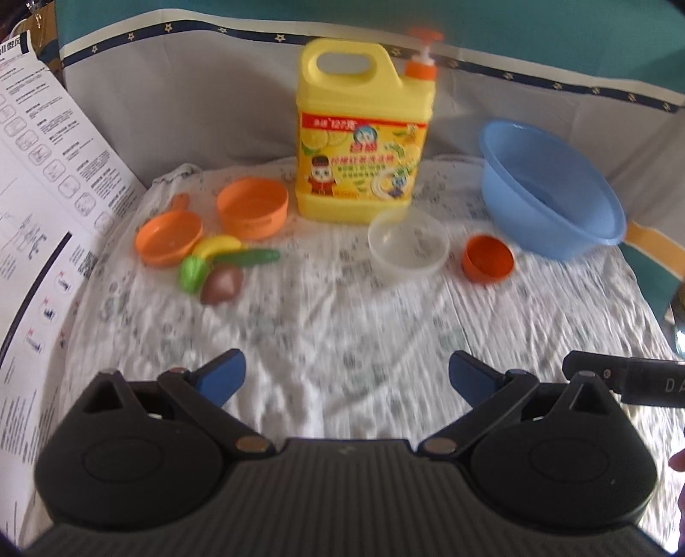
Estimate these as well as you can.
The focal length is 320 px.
deeper object, the yellow detergent jug at (x=364, y=129) vs the small orange bowl at (x=488, y=258): the small orange bowl
depth order the shallow orange pan at (x=168, y=238) vs the big blue basin at (x=552, y=189) - farther: the big blue basin
camera range to the wrinkled cloth at (x=343, y=317): 31.7 centimetres
